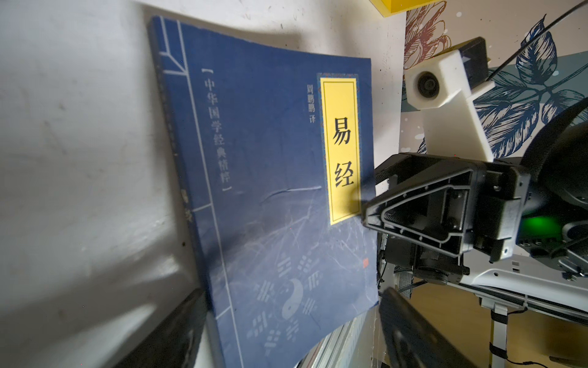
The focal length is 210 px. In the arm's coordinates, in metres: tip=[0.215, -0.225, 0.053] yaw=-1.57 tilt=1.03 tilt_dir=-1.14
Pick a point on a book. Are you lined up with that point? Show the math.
Book: at (268, 111)
Spot straight below the gripper: (246, 279)
Offset right in the image ≈ 0.012 m
Offset up in the image ≈ 0.082 m
Image right, in the arm's axes = (cos(yaw), sin(yaw)) = (cos(-1.57), sin(-1.57)) = (0.001, -1.000)
Image up, in the arm's axes = (-sin(yaw), cos(yaw)) = (1.000, 0.001)
Move = offset right × image right + offset up × image up = 0.012 × (0.001, -1.000) + 0.082 × (1.000, 0.001) = (0.082, -0.012) m
Target = tip + move = (0.215, -0.225) + (0.082, -0.012) = (0.297, -0.237) m
Length of the move = √(0.082² + (-0.012)²) = 0.083 m
Lined up (within 0.02 m)? 0.083 ≥ 0.02, so no
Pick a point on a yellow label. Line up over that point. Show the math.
Yellow label: at (337, 88)
Spot straight below the gripper: (246, 279)
Offset right in the image ≈ 0.063 m
Offset up in the image ≈ 0.103 m
Image right, in the arm's axes = (cos(yaw), sin(yaw)) = (cos(-1.57), sin(-1.57)) = (0.001, -1.000)
Image up, in the arm's axes = (-sin(yaw), cos(yaw)) = (1.000, 0.001)
Move = offset right × image right + offset up × image up = 0.063 × (0.001, -1.000) + 0.103 × (1.000, 0.001) = (0.103, -0.063) m
Target = tip + move = (0.215, -0.225) + (0.103, -0.063) = (0.318, -0.288) m
Length of the move = √(0.103² + (-0.063)²) = 0.121 m
Lined up already (within 0.02 m)? 0.121 ≥ 0.02, so no
